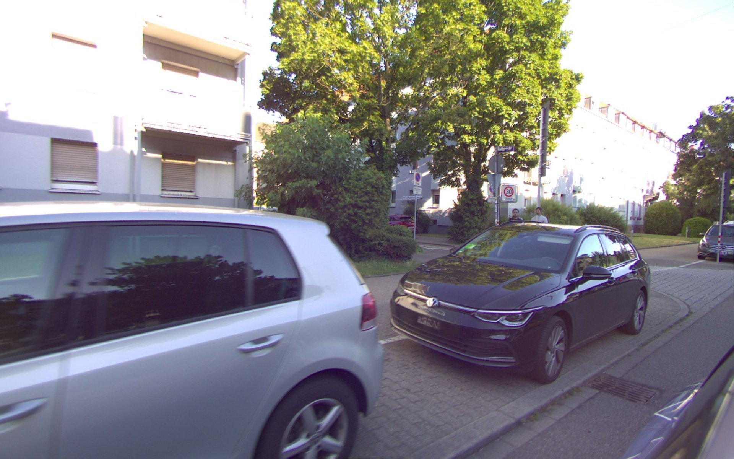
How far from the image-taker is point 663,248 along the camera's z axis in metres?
21.0

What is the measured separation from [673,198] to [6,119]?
52.4m

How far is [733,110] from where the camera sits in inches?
804

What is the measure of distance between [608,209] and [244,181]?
29695 millimetres

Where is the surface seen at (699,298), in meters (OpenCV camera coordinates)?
(6.68, 1.41, 7.51)

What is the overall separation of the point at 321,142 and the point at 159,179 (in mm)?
5638

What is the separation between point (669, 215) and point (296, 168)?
45.2 m

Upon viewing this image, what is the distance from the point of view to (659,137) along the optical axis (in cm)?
4920

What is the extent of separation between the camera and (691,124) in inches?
881

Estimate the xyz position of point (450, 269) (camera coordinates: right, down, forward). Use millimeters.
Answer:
(963, 466, 4162)

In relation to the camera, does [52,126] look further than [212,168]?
No

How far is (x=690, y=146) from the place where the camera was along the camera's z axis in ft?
80.3

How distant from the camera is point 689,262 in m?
14.0

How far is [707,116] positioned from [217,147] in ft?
86.9

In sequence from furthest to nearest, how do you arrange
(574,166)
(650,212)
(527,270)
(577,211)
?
(650,212), (574,166), (577,211), (527,270)

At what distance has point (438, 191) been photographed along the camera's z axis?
98.2ft

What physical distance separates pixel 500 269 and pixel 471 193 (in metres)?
16.9

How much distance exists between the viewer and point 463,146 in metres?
23.1

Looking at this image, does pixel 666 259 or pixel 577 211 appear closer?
pixel 666 259

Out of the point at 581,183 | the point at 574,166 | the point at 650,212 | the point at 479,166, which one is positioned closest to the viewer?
the point at 479,166

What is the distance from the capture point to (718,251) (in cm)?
1587

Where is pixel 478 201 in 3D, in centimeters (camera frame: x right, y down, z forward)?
(623, -120, 2024)

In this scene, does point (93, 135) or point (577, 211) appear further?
point (577, 211)
